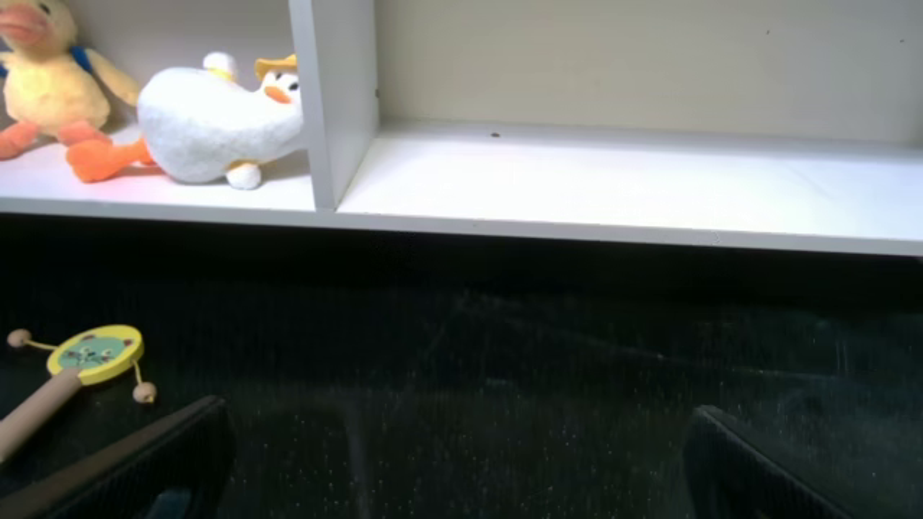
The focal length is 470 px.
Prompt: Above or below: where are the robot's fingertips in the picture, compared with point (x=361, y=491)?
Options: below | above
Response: above

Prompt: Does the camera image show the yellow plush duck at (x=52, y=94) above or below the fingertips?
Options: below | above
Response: above

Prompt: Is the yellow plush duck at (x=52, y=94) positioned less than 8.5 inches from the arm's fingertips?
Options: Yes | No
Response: No

